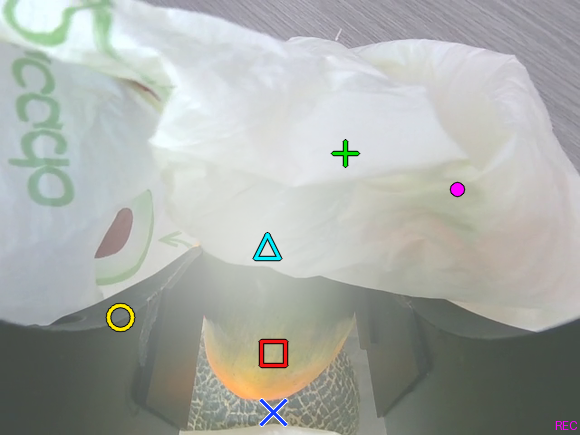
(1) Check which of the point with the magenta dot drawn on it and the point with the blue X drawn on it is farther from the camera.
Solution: Between the point with the blue X drawn on it and the point with the magenta dot drawn on it, the one that lies farther from the camera is the point with the blue X drawn on it.
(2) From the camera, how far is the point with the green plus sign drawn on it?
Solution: By my estimate, the point with the green plus sign drawn on it is 3.2 inches from the camera.
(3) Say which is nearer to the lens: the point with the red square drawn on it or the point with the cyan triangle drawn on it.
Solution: Of the point with the cyan triangle drawn on it and the point with the red square drawn on it, the one nearer the lens is the point with the cyan triangle drawn on it.
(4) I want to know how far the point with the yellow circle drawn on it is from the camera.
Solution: Relative to the camera, the point with the yellow circle drawn on it sits at a depth of 2.9 inches.
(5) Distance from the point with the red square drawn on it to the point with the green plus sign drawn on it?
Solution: From the point with the green plus sign drawn on it to the point with the red square drawn on it it is 2.7 inches.
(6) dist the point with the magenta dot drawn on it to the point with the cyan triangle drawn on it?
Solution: Measured point to point, the point with the magenta dot drawn on it and the point with the cyan triangle drawn on it are 1.9 inches apart.
